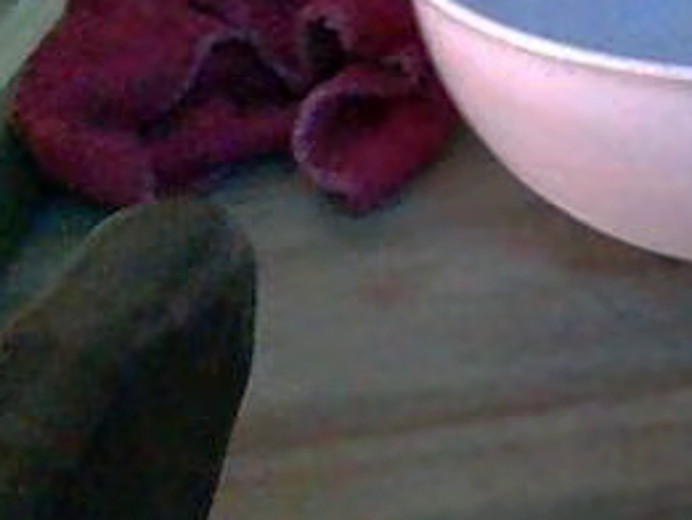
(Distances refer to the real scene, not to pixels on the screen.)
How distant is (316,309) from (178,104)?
0.067 meters

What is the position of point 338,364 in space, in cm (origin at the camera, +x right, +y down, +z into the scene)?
(-0.1, 1.9, 20.1)

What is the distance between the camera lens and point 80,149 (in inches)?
9.57

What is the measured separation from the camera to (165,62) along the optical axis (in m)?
0.250

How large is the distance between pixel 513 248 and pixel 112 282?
0.475ft

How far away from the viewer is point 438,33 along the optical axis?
174 mm

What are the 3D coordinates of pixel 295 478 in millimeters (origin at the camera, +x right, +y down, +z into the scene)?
(-8, 36, 182)

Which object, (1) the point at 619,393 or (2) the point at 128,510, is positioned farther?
(1) the point at 619,393

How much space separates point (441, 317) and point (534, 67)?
64 mm

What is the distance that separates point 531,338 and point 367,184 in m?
0.058

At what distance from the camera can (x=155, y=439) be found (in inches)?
3.09

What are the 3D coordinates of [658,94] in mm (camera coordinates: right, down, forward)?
(44, -24, 147)

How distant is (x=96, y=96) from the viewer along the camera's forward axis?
24.6cm

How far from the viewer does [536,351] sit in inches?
7.68

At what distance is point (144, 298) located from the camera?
0.267 ft

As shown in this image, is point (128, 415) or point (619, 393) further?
point (619, 393)

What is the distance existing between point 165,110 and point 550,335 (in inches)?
4.15

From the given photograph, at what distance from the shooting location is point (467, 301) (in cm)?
20.9

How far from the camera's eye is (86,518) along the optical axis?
0.069 meters
